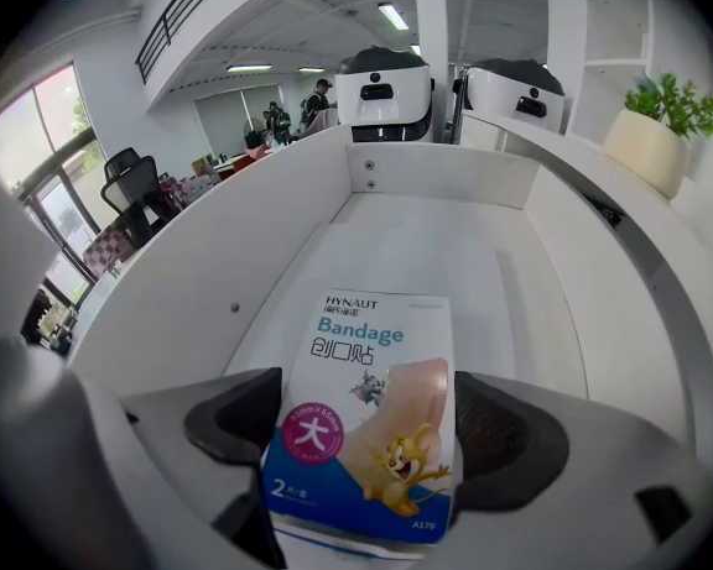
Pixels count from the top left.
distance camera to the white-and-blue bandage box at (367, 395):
7.7 centimetres.
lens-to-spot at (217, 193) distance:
9.9 centimetres.
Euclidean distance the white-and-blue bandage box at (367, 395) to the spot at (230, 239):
13.1 centimetres.
